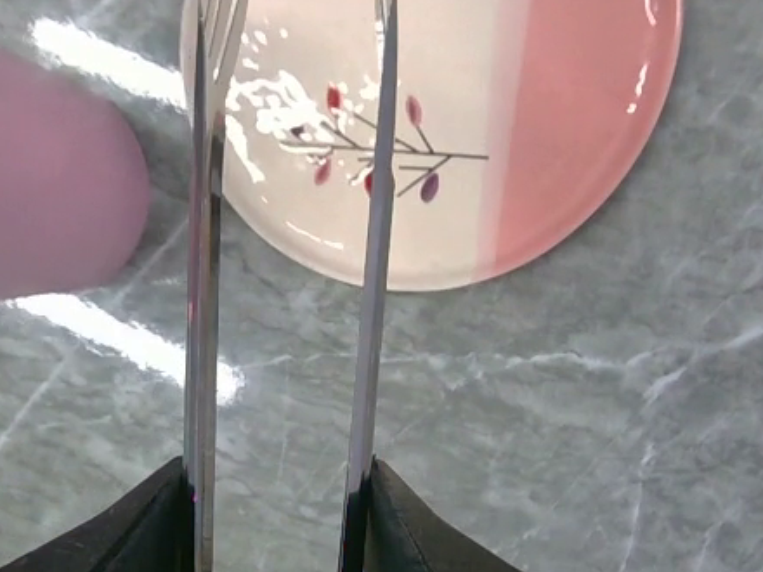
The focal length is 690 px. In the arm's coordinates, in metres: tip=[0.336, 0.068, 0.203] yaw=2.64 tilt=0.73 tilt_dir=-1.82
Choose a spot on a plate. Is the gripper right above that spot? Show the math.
Plate: pixel (536, 78)
Where the gripper would land: (379, 361)
Gap right in the image ≈ 0.066 m
Gap up in the image ≈ 0.124 m
Image right, in the arm's axes = (cos(yaw), sin(yaw)) = (cos(2.64), sin(2.64)) = (-0.877, 0.481)
Image up, in the arm's axes = (-sin(yaw), cos(yaw)) = (-0.481, -0.877)
Move = gap right · image right + gap up · image up = 0.066 · (-0.877, 0.481) + 0.124 · (-0.481, -0.877) = (-0.118, -0.077) m
Goal = tip + move = (0.336, 0.068) + (-0.118, -0.077) = (0.218, -0.009) m
Distance to move = √((-0.118)² + (-0.077)²) = 0.141 m
Lined up (within 0.02 m)? 0.141 ≥ 0.02, so no
